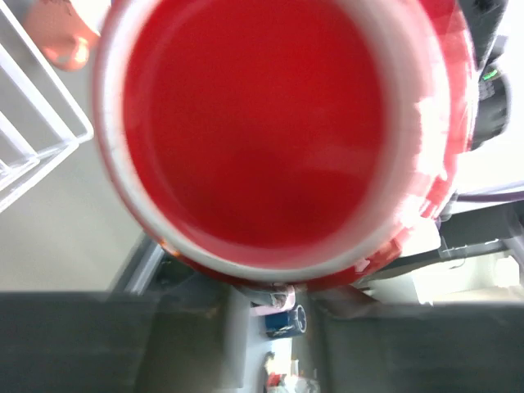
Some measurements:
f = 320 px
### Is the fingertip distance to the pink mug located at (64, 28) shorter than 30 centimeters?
No

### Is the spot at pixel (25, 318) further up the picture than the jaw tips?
No

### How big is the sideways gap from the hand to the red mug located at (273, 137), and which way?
0.1 centimeters to the right

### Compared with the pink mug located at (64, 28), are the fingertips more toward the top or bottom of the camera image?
Bottom

